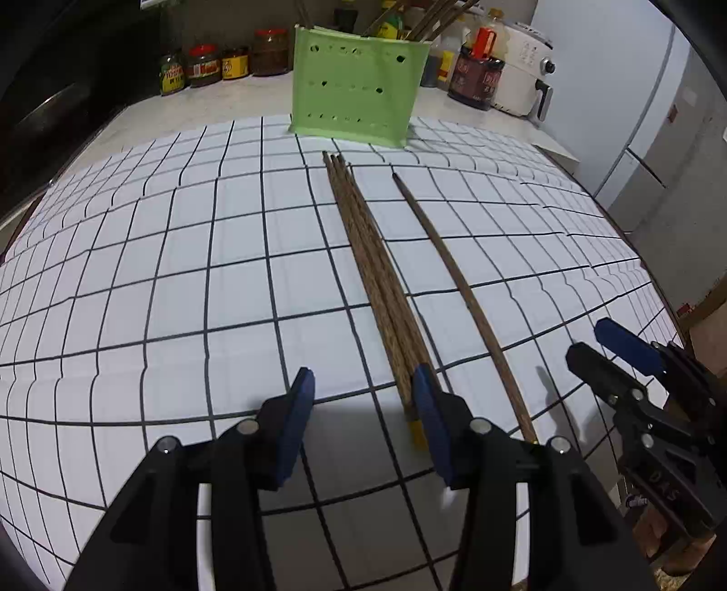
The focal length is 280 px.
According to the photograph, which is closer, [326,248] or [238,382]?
[238,382]

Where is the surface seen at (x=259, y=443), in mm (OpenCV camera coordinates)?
(-30, 40, 71)

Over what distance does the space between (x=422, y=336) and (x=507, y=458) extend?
9.5cm

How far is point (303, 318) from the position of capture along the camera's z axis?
14.9 centimetres

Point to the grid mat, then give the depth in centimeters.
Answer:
[182, 273], 15.2 centimeters

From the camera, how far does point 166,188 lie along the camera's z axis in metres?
0.194

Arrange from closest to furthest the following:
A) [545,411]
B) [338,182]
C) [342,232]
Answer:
[545,411] < [342,232] < [338,182]

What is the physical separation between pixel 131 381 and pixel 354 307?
0.136 m

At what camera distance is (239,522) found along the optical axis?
42 mm

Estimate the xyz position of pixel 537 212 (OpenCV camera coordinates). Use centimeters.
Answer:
(19.8, -10.7, 26.1)

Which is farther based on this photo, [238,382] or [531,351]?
[531,351]

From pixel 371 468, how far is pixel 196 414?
3.43 inches

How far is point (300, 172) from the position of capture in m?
0.224

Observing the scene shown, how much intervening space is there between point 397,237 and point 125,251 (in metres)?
0.209

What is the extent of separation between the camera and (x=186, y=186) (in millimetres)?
197

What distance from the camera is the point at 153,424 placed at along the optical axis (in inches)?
3.97

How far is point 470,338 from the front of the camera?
15.7 centimetres

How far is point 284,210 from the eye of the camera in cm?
19.4
